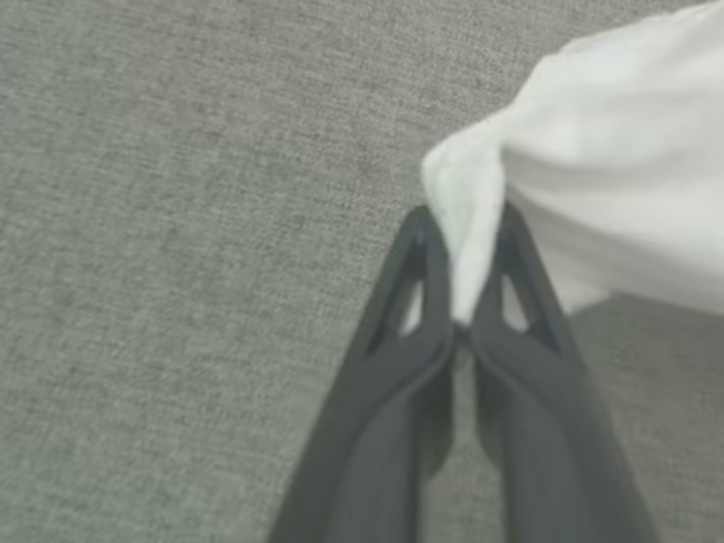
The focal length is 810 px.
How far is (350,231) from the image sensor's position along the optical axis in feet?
0.549

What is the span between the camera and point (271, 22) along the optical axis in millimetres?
185

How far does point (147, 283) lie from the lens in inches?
6.43

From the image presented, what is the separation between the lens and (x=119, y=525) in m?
0.152

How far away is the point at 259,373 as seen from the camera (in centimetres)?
15.9

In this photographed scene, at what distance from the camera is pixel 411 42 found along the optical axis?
18.4cm

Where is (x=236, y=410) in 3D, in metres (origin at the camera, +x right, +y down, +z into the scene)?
(-0.022, 0.025, 0.157)

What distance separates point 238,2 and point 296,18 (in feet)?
0.045

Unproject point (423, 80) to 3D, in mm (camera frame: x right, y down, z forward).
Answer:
(13, -43, 180)

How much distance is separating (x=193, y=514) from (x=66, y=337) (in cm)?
4.0

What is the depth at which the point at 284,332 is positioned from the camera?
0.529 feet

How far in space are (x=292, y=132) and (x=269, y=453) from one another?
0.065 metres

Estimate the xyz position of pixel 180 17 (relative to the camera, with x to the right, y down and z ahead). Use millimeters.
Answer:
(-41, -58, 185)

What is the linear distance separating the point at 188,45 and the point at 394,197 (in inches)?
2.28

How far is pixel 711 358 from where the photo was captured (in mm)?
160

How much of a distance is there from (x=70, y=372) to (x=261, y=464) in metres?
0.038

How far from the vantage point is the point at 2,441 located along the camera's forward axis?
0.509 feet

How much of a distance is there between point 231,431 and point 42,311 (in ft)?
0.137
